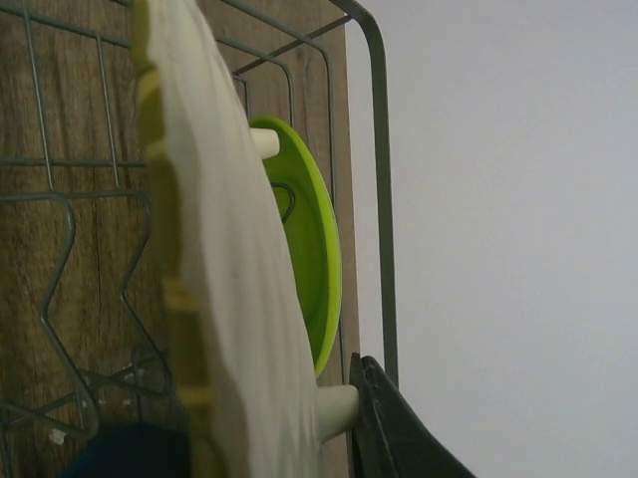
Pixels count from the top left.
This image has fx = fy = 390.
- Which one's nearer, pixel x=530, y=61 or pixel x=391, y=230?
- Pretty sure it's pixel x=391, y=230.
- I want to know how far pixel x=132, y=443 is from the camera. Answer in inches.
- 8.0 inches or so.
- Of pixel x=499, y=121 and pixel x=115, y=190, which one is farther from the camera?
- My answer is pixel x=499, y=121.
